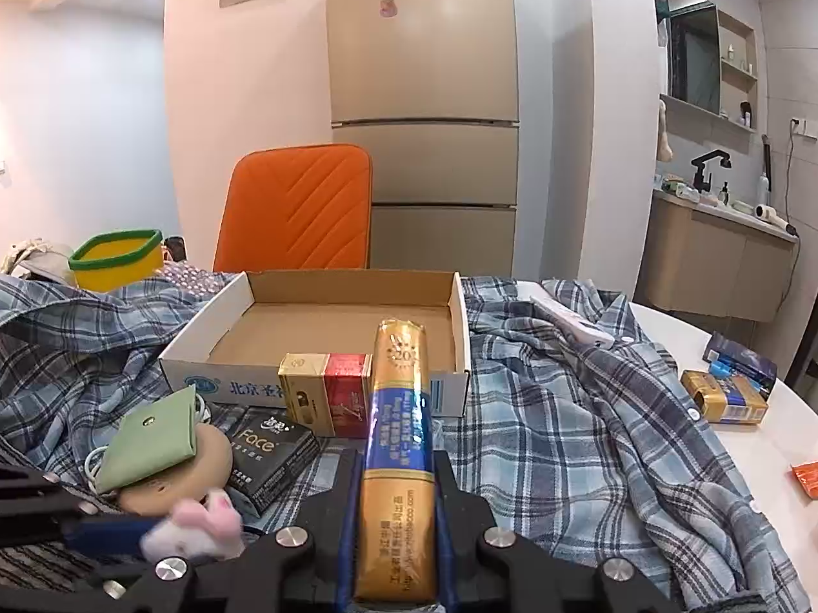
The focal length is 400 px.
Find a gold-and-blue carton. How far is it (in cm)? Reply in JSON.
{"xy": [398, 486], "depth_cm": 9.3}
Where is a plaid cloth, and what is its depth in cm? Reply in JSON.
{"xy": [584, 451], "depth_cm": 24.4}
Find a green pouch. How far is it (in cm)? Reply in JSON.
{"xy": [155, 439], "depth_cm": 20.6}
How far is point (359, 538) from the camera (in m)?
0.088
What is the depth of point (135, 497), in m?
0.177
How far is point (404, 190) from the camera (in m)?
1.047
